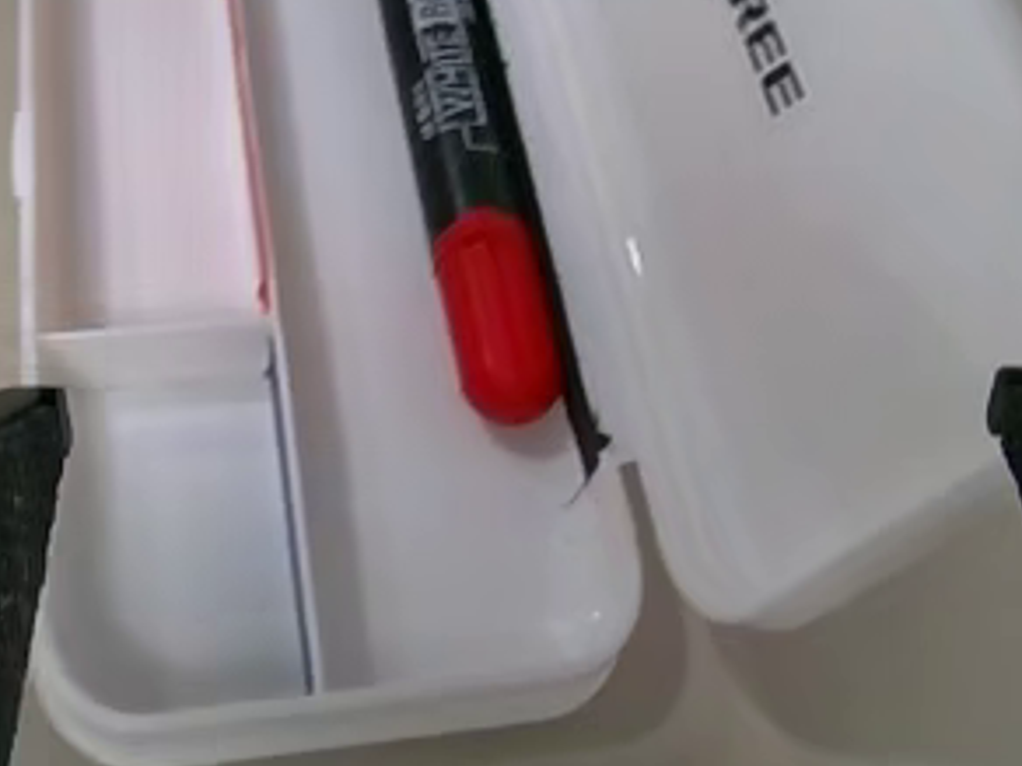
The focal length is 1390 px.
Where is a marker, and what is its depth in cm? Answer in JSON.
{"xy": [446, 50], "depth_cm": 24.1}
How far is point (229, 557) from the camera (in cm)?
20.6
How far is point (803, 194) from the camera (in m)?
0.182
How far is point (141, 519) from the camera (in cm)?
20.8
